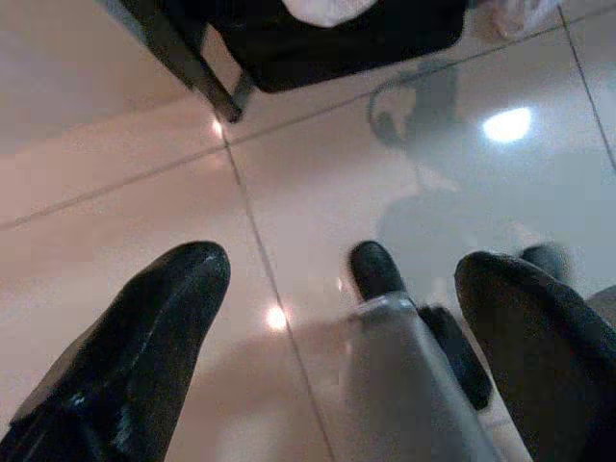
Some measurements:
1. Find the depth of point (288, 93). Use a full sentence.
The distance between the lens and point (288, 93) is 61.4 centimetres.
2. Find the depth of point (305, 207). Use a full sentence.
The distance between the lens and point (305, 207) is 62.0 centimetres.
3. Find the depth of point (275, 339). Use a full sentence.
The distance between the lens and point (275, 339) is 62.2 centimetres.
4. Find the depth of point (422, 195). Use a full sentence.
The distance between the lens and point (422, 195) is 60.8 centimetres.
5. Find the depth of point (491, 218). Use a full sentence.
The distance between the lens and point (491, 218) is 60.2 centimetres.
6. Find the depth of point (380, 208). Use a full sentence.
The distance between the lens and point (380, 208) is 61.3 centimetres.
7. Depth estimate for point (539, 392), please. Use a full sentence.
The camera is separated from point (539, 392) by 7.2 centimetres.
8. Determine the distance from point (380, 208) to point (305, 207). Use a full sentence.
The actual distance between point (380, 208) and point (305, 207) is close to 11.8 centimetres.
